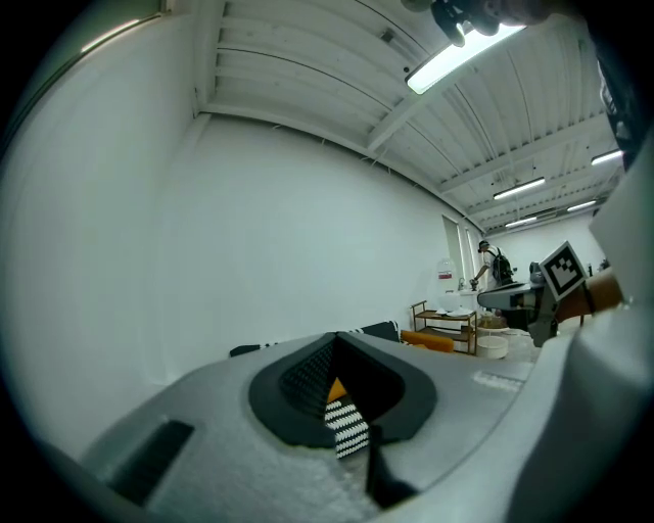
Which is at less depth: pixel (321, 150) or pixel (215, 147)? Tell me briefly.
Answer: Pixel (215, 147), I think.
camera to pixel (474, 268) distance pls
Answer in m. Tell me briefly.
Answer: Somewhere near 3.33 metres.
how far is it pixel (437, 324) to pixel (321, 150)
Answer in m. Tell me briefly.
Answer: 2.61 metres or so.
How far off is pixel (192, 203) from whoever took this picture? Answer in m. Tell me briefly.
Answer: About 0.89 metres from the camera.
